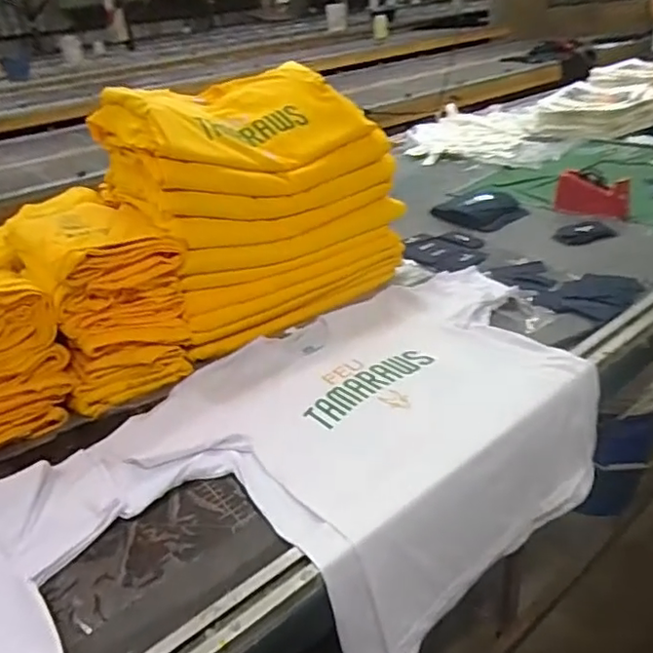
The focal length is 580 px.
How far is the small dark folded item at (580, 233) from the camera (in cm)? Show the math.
Edge pixels: (554, 239), (611, 227)
Real size ≈ 15.2 cm
Size in the image = √((611 − 554)² + (239 − 227)²) = 58 px
Distance from the camera = focal length × real size / size in the image = 580 × 15.2 / 58 = 152.0 cm
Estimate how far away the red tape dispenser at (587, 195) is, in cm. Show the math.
Edge pixels: (555, 189), (629, 201)
Real size ≈ 21.1 cm
Size in the image = √((629 − 555)² + (201 − 189)²) = 75 px
Distance from the camera = focal length × real size / size in the image = 580 × 21.1 / 75 = 163.2 cm
